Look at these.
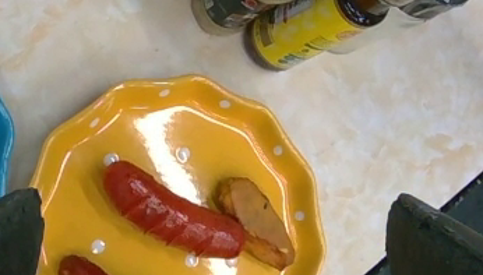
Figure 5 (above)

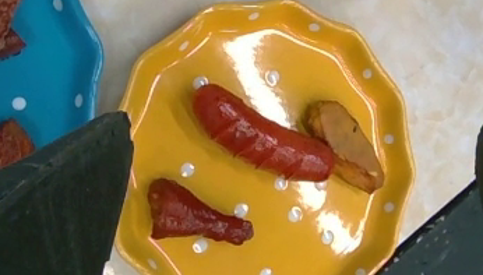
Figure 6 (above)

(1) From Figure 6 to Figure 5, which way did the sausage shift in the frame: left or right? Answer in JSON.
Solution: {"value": "left"}
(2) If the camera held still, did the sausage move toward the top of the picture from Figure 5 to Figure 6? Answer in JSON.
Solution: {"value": "yes"}
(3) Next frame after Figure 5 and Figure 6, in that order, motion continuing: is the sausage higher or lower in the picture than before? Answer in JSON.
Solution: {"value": "higher"}
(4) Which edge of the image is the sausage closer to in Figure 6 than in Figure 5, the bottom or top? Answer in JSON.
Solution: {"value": "top"}
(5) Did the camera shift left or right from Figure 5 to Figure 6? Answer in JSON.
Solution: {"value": "left"}
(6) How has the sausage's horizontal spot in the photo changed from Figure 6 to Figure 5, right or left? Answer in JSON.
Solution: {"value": "left"}
